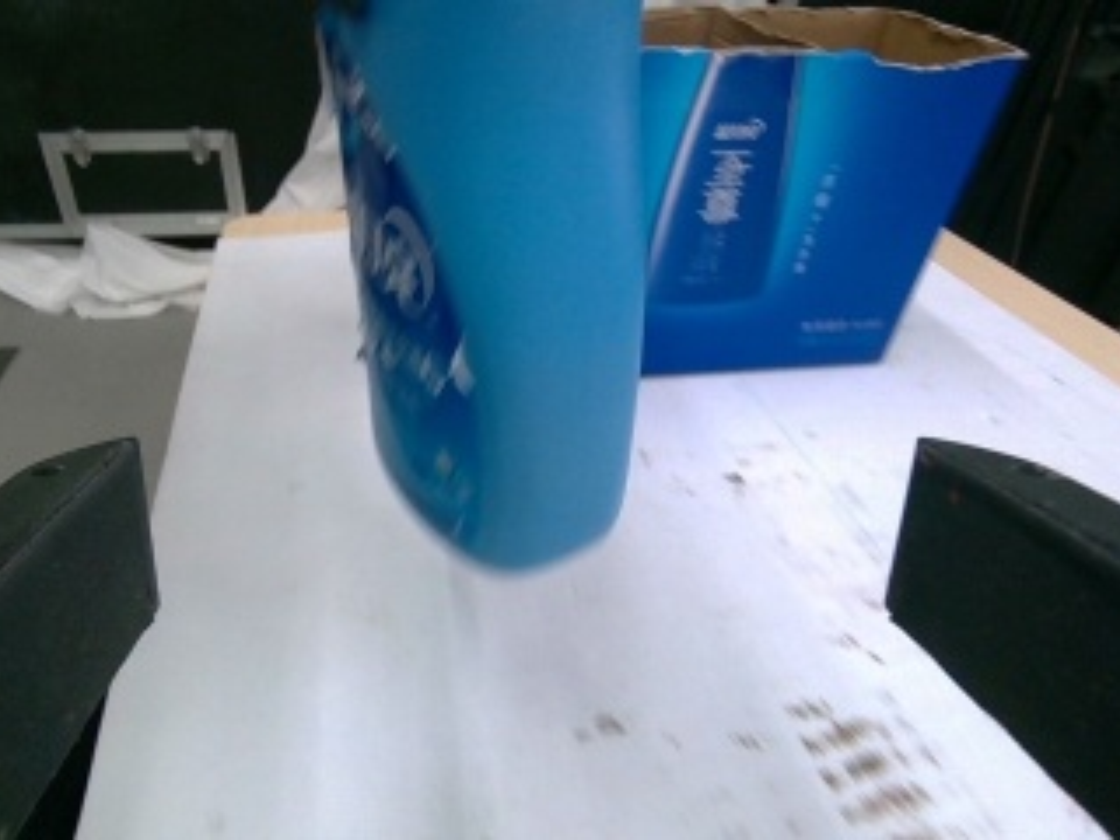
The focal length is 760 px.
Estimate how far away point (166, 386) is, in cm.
153.8
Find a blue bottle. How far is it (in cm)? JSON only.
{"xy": [484, 85], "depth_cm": 11.0}
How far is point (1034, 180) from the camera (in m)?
1.53
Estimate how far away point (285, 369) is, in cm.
41.1
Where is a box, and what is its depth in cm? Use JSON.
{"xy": [820, 110], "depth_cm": 32.8}
